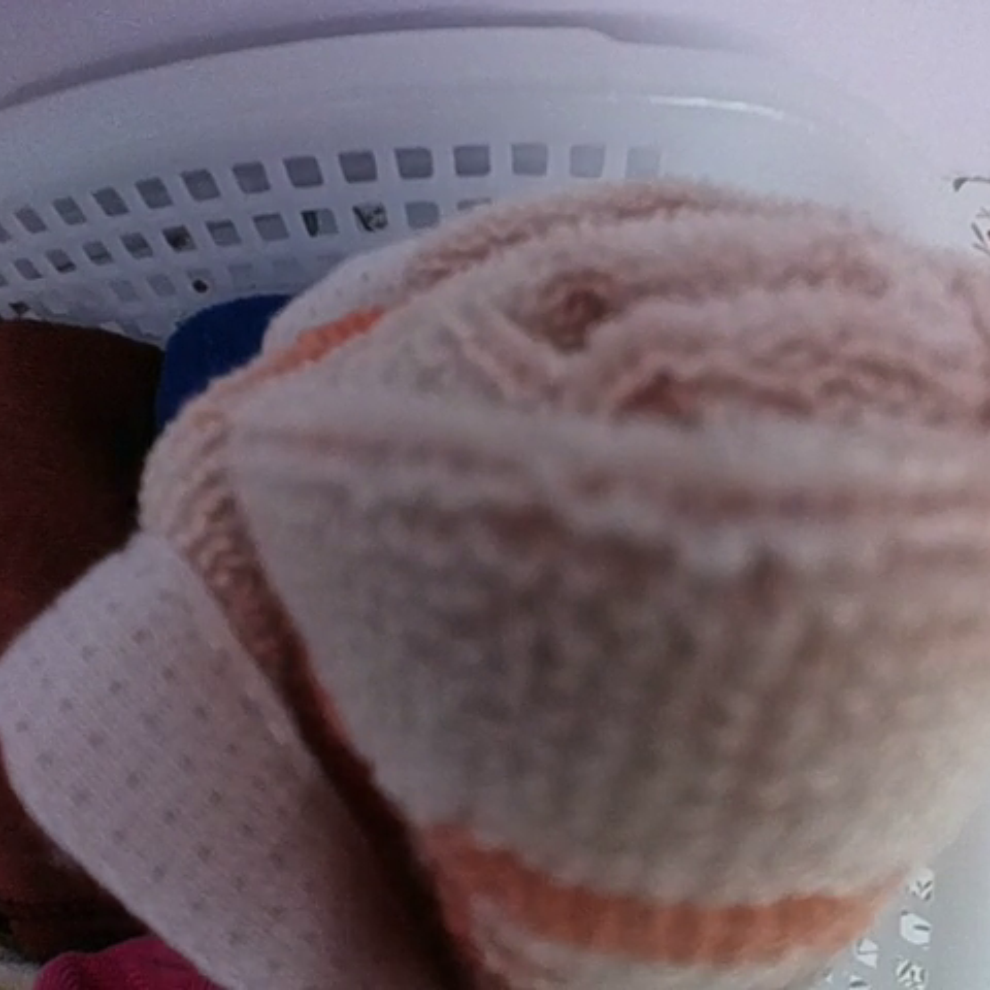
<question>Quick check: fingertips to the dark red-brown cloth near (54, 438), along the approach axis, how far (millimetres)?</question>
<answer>The dark red-brown cloth near (54, 438) is 53 mm ahead.</answer>
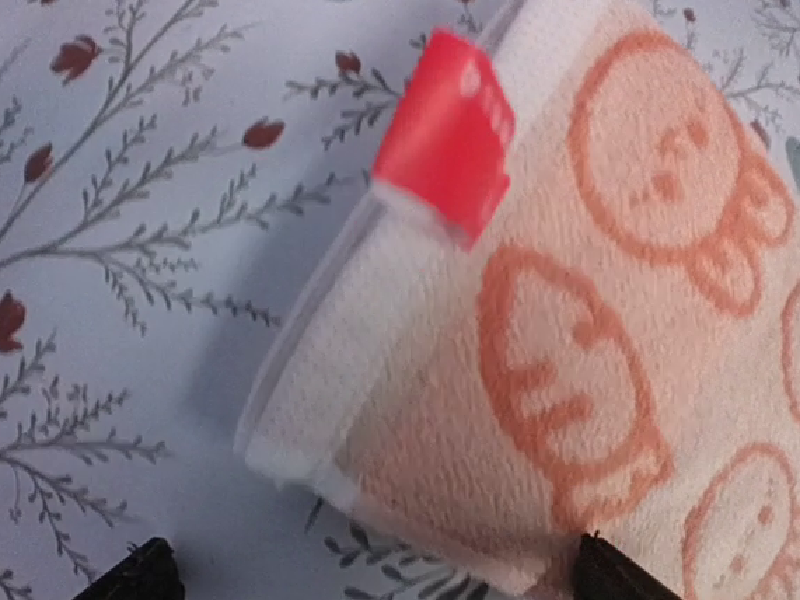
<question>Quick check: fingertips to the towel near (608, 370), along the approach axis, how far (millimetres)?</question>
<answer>The towel near (608, 370) is 15 mm ahead.</answer>
